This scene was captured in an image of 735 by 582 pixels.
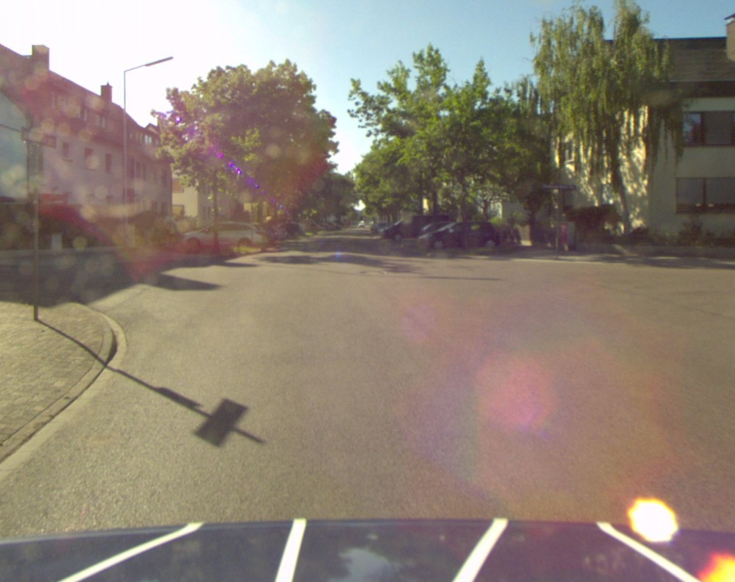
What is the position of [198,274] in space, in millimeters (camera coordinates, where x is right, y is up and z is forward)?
(-4839, 494, 16313)

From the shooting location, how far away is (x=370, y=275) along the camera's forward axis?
17009 millimetres

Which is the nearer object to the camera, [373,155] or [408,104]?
[408,104]

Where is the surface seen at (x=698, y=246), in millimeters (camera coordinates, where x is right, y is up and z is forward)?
(11176, 1675, 21839)

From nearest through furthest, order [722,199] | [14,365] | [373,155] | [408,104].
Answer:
1. [14,365]
2. [722,199]
3. [408,104]
4. [373,155]

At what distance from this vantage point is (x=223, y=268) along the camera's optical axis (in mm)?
18072

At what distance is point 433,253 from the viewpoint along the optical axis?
28.4 m

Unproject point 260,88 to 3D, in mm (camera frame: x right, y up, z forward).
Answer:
(-6660, 12407, 34661)

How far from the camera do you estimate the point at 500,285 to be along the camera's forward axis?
14.7 meters

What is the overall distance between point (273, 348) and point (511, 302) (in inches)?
237

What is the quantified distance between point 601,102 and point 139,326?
18.6 metres

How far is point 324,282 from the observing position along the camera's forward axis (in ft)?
50.3

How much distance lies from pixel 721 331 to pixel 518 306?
3187mm

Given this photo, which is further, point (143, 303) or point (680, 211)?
point (680, 211)

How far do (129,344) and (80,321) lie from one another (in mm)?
1672

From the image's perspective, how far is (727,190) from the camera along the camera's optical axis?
85.5ft

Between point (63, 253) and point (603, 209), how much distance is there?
2520 centimetres

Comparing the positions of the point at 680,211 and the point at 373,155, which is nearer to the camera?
the point at 680,211

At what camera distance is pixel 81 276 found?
1600 cm

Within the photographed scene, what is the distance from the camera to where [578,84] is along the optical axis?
23.1m

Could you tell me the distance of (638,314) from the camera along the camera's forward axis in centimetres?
1103

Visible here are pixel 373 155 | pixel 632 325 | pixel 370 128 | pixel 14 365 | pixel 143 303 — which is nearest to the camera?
pixel 14 365

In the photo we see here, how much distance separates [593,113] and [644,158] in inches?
196
